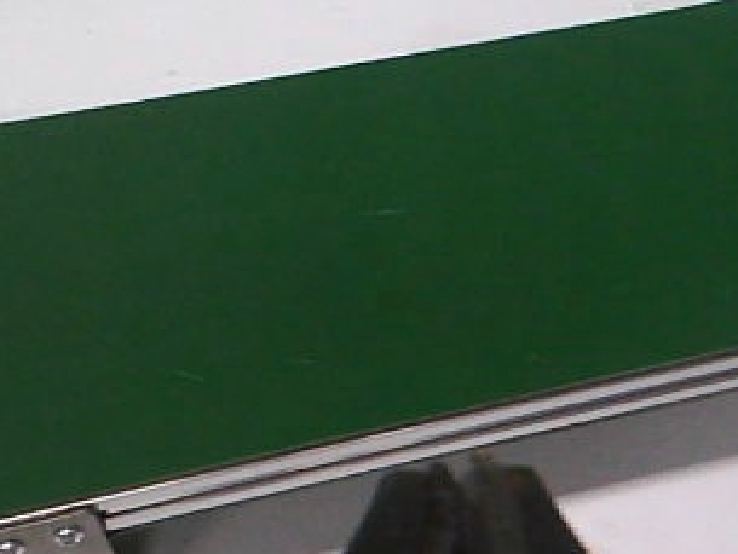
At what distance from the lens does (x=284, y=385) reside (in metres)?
0.35

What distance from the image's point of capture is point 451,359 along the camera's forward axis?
35.5 centimetres

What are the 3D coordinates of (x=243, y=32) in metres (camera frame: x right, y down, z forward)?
(-0.057, -0.111, 0.546)

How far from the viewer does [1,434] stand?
34.7 cm

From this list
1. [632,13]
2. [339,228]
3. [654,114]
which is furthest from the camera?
[632,13]

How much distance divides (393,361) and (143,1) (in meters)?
0.28

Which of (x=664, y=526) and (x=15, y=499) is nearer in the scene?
(x=15, y=499)

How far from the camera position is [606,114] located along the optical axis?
0.41 metres

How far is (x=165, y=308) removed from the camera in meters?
0.37

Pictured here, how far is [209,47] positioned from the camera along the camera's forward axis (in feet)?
1.77

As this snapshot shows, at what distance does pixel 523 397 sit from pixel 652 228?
0.257ft

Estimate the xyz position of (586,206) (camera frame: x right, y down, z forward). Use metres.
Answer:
(0.072, -0.023, 0.388)

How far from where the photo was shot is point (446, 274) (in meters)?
0.37

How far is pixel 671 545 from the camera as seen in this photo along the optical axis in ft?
1.28

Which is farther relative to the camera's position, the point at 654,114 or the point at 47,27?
the point at 47,27

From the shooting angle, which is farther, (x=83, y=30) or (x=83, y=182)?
(x=83, y=30)

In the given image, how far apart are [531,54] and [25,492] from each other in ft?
0.75

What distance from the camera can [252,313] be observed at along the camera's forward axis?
1.209 feet

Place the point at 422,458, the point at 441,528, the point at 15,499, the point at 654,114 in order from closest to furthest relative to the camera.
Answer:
1. the point at 441,528
2. the point at 15,499
3. the point at 422,458
4. the point at 654,114

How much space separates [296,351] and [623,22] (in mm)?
185

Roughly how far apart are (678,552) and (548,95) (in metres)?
0.16

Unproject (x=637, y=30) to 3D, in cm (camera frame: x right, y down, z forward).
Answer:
(10.1, -9.2, 43.8)

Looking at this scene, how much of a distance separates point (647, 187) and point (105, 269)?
7.02 inches
